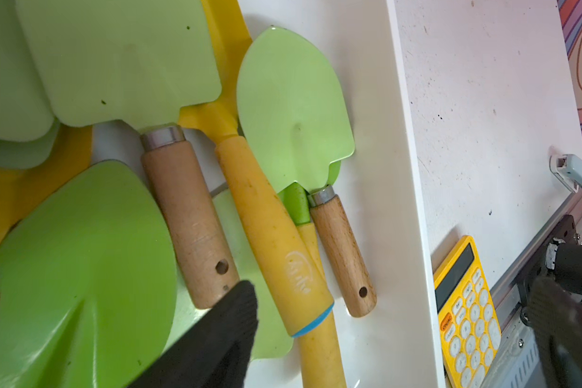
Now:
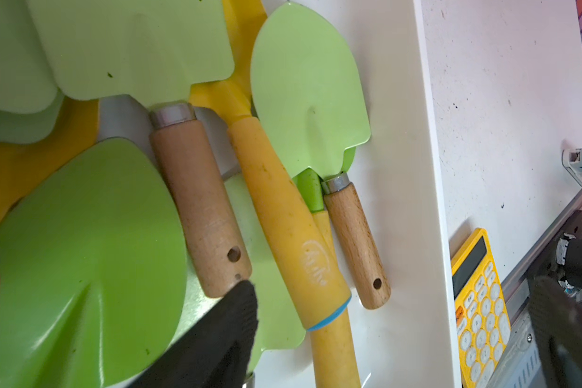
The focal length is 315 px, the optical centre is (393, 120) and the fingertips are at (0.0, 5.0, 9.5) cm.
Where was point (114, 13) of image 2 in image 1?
[107, 45]
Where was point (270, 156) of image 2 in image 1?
[256, 172]
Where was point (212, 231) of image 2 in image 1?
[201, 245]
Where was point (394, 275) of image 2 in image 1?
[380, 283]
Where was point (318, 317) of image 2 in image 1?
[301, 324]
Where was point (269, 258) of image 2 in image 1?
[256, 270]
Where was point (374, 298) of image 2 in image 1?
[360, 306]
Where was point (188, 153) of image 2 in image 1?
[177, 172]
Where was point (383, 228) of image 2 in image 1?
[369, 238]
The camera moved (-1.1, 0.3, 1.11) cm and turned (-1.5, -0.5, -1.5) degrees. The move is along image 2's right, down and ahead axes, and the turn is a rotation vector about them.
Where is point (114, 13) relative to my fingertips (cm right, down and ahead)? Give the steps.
Same point in image 1: (107, 45)
Lens distortion: small, but non-square pixels can throw off triangulation
Depth ≈ 13.3 cm
Right of the camera ≈ -11.8 cm
Down from the camera ≈ -4.2 cm
From the fingertips = (right, down, depth) − fingertips = (-11.8, -4.2, 13.3) − (0.0, 5.0, 9.5) = (-11.8, -9.2, 3.8) cm
Would the fingertips close on that exact spot? no
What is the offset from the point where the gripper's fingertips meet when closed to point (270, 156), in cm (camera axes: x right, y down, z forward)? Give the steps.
Same point in image 1: (256, 172)
Lens distortion: small, but non-square pixels can throw off triangulation
Depth ≈ 16.0 cm
Right of the camera = (x − centre x) × depth / focal length = (270 − 393) × 16.0 / 315 = -6.2 cm
Down from the camera = (y − centre y) × depth / focal length = (156 − 120) × 16.0 / 315 = 1.8 cm
From the fingertips = (right, down, depth) − fingertips = (-6.2, 1.8, 16.0) − (0.0, 5.0, 9.5) = (-6.2, -3.2, 6.5) cm
Would the fingertips close on that exact spot? no
